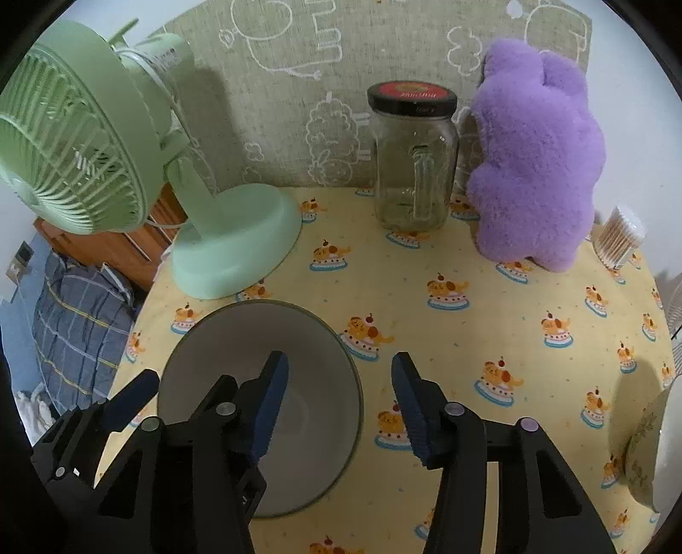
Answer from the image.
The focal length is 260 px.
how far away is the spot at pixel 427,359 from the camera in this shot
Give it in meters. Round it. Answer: ~0.19 m.
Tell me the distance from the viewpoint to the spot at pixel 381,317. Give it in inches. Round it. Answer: ~8 in.
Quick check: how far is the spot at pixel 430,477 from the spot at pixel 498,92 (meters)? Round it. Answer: ~0.30 m.
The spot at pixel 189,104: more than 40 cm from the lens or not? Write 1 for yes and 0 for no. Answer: 0
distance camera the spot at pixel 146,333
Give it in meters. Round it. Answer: ~0.24 m.
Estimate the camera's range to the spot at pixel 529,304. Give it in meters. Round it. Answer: ~0.20 m.
